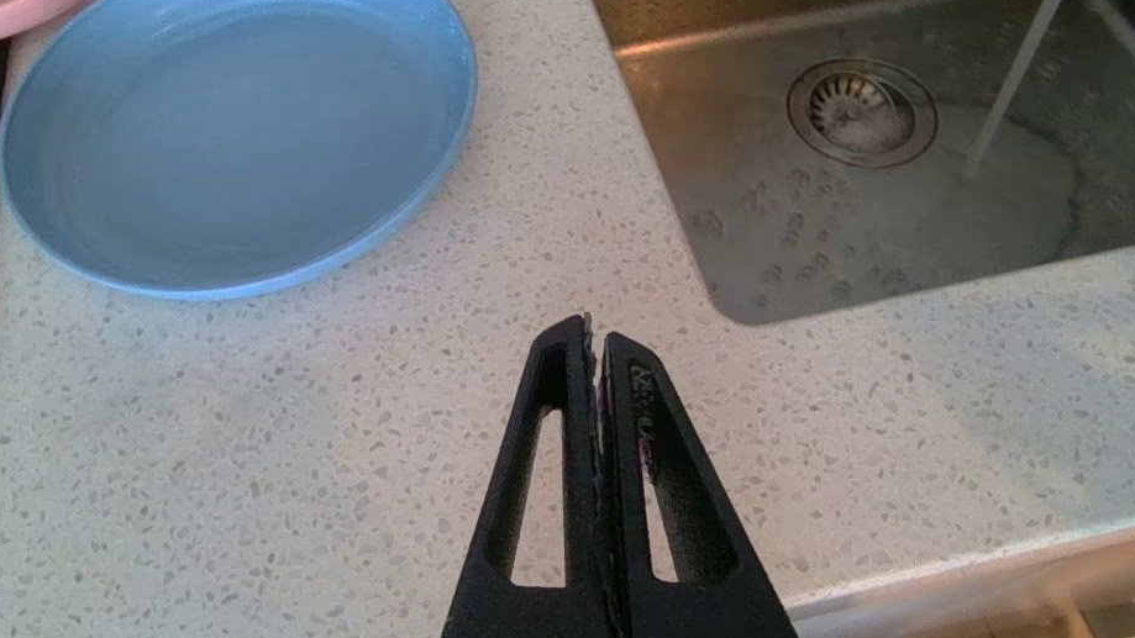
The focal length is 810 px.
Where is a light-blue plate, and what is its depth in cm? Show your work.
Pixel: (230, 140)
Endpoints: (0, 181), (474, 62)
Apparent span = sqrt((474 - 0)^2 + (181 - 62)^2) = 489 px
Real span: about 19.6 cm
Distance from the camera = focal length * real span / apparent span = 810 * 19.6 / 489 = 32.5 cm
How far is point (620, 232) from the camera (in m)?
0.31
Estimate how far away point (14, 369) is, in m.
0.30
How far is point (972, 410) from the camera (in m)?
0.27
